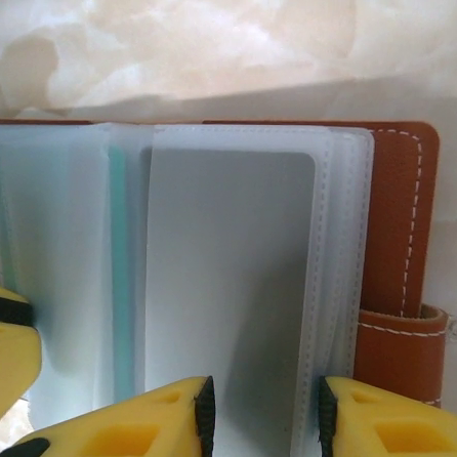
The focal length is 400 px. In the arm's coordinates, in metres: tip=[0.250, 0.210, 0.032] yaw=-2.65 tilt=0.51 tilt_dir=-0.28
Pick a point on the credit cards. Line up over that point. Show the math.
Credit cards: at (229, 301)
Spot straight below the gripper: (274, 387)
Error right in the picture ≈ -0.012 m
Error up in the picture ≈ 0.020 m
Picture right, in the arm's axes = (cos(yaw), sin(yaw)) = (cos(-2.65), sin(-2.65)) = (-0.882, -0.472)
Picture up, in the arm's axes = (-sin(yaw), cos(yaw)) = (0.472, -0.882)
Move = error right · picture right + error up · picture up = -0.012 · (-0.882, -0.472) + 0.020 · (0.472, -0.882) = (0.020, -0.012) m
Goal = tip + move = (0.250, 0.210) + (0.020, -0.012) = (0.270, 0.198) m
Distance to move = √(0.020² + (-0.012)²) = 0.023 m
Already lined up (within 0.02 m)? 0.023 ≥ 0.02, so no
